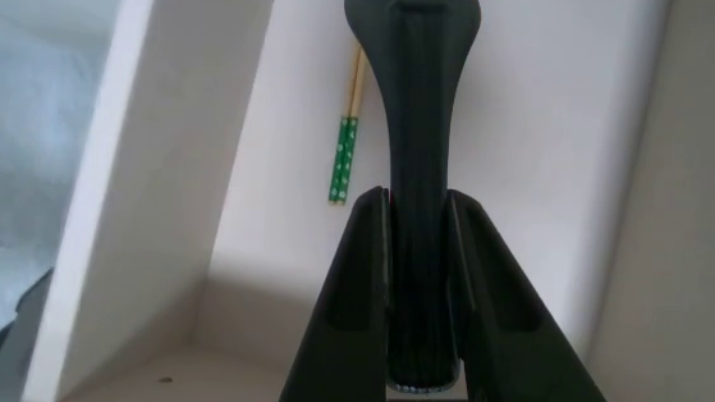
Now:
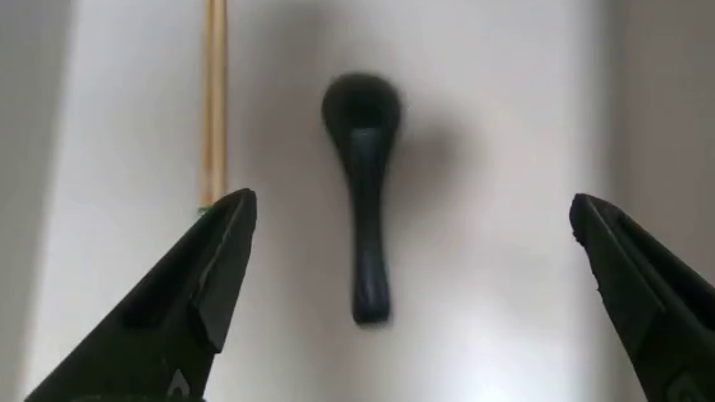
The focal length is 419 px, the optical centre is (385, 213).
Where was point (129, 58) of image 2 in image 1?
[310, 2]
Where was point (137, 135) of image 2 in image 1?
[307, 55]
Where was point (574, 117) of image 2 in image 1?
[616, 89]
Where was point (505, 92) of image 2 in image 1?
[566, 63]
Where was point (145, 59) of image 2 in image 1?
[320, 4]
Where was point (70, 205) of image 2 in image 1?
[259, 95]
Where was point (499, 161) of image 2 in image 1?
[550, 113]
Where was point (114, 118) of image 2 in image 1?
[294, 41]
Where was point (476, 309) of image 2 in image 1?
[511, 214]
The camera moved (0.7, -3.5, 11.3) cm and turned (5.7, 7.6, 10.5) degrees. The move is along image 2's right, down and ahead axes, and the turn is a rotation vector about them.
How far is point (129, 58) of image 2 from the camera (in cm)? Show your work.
Same point in image 1: (310, 2)
Lens distortion: small
Corrected for the turn = (310, 2) rotated by (-5.7, -7.6, -10.5) degrees = (222, 67)
Disparity in x = 222 - 129 = 93 px
Pixels from centre = 222 - 385 = -163 px
Depth = (focal length * move right - pixels from centre * move ahead) / disparity = (419 * 0.7 - (-163) * 11.3) / 93 = (293.3 - (-1841.9)) / 93 = 2135.2 / 93 = 23.0 cm
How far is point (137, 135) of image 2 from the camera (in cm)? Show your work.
Same point in image 1: (307, 55)
Lens distortion: small
Corrected for the turn = (307, 55) rotated by (-5.7, -7.6, -10.5) degrees = (227, 118)
Disparity in x = 227 - 137 = 90 px
Pixels from centre = 227 - 385 = -158 px
Depth = (focal length * move right - pixels from centre * move ahead) / disparity = (419 * 0.7 - (-158) * 11.3) / 90 = (293.3 - (-1785.4)) / 90 = 2078.7 / 90 = 23.1 cm
